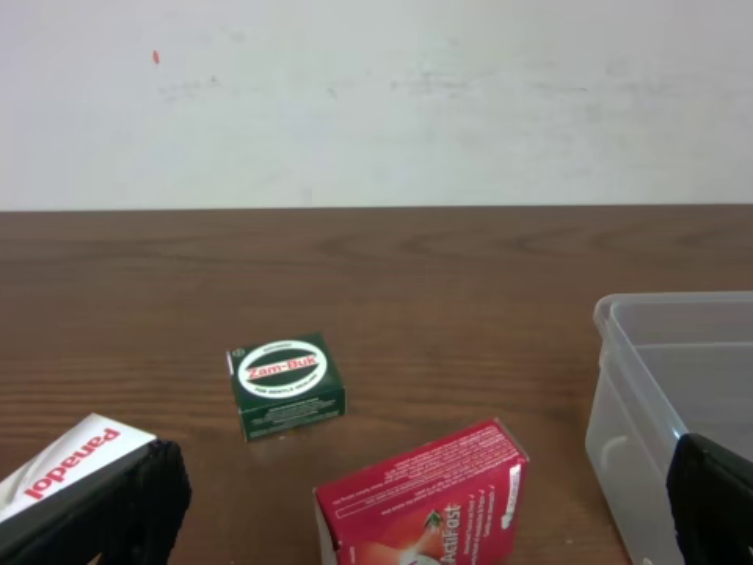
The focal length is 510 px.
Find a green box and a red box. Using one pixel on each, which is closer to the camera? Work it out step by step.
Green box: at (289, 390), depth ~ 31.1 cm
Red box: at (421, 510), depth ~ 19.5 cm
Depths: 19.5 < 31.1
Closer to the camera: red box
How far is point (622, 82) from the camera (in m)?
0.563
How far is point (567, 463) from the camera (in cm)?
30.0
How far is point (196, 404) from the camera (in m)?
0.333
